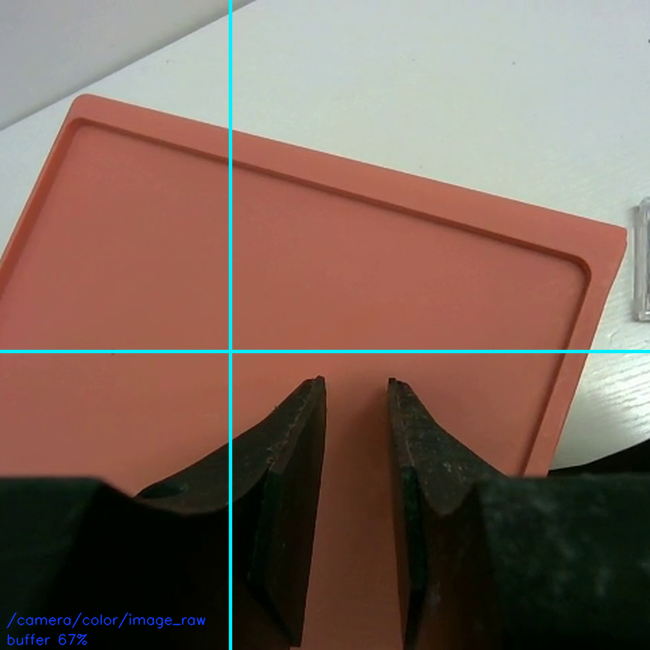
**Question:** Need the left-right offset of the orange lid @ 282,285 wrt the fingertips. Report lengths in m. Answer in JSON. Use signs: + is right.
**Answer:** {"right_m": -0.024}

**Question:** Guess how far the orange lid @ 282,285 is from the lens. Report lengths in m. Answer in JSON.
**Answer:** {"estimate_m": 0.167}

